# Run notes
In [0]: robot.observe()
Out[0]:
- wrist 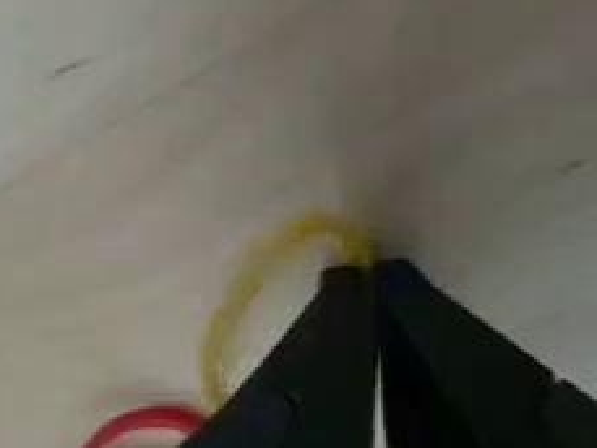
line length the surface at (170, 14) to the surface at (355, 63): 2 centimetres
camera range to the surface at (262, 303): 10 centimetres
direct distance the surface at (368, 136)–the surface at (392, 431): 3 centimetres
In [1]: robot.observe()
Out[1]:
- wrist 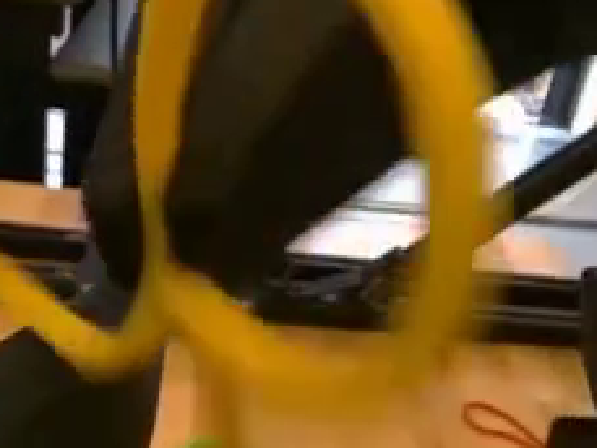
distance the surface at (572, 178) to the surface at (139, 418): 54 centimetres
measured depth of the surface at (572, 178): 59 centimetres
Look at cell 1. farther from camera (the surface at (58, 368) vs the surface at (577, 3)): The surface at (577, 3)
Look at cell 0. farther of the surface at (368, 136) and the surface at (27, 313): The surface at (27, 313)
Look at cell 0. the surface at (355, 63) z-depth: 8 centimetres
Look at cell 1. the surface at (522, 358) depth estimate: 64 centimetres
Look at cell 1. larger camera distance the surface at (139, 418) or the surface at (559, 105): The surface at (559, 105)
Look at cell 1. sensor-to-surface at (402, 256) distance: 62 centimetres
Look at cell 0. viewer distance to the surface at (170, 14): 8 centimetres
